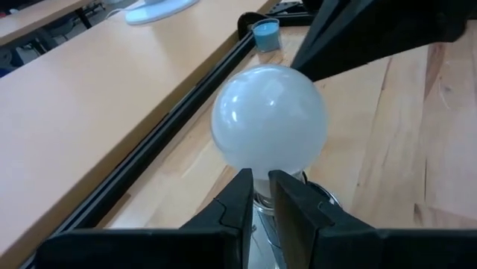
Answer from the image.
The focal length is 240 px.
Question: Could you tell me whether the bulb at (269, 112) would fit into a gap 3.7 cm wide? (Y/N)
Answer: N.

